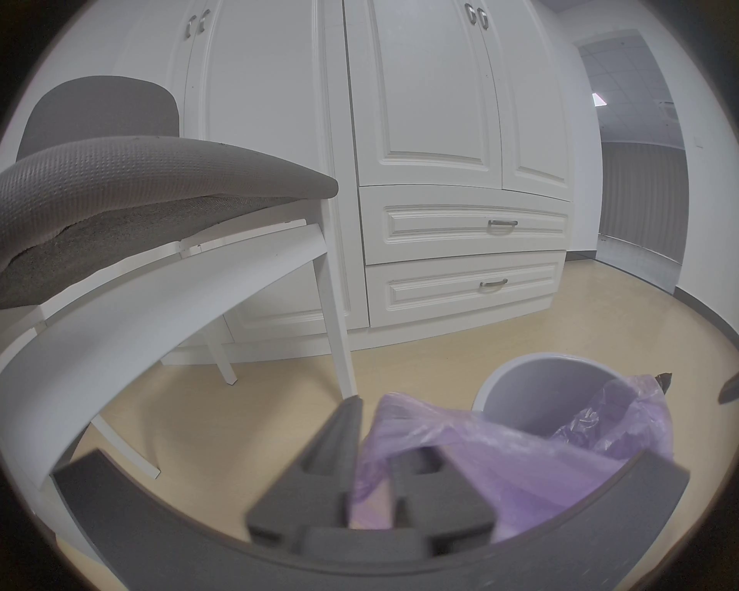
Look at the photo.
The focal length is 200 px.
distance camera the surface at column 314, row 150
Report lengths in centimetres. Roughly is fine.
36 cm
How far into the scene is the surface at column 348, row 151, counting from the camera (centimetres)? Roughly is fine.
37 cm
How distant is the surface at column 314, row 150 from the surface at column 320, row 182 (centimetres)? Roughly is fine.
27 cm
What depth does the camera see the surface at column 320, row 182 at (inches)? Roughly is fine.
7 in
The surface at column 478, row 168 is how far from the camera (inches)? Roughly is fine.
17 in
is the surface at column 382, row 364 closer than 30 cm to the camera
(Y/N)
N
